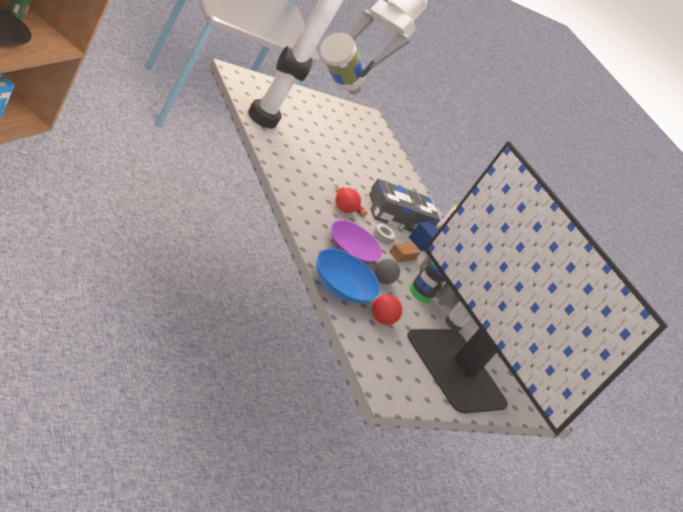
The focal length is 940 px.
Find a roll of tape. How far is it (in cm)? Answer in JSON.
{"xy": [383, 234], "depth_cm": 221.1}
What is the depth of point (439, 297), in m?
2.16
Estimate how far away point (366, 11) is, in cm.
195.1
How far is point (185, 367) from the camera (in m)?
2.47
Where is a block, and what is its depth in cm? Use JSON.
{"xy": [423, 235], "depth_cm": 227.7}
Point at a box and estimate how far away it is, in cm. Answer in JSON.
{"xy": [400, 206], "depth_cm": 227.1}
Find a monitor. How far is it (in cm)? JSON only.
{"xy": [530, 299], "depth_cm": 184.1}
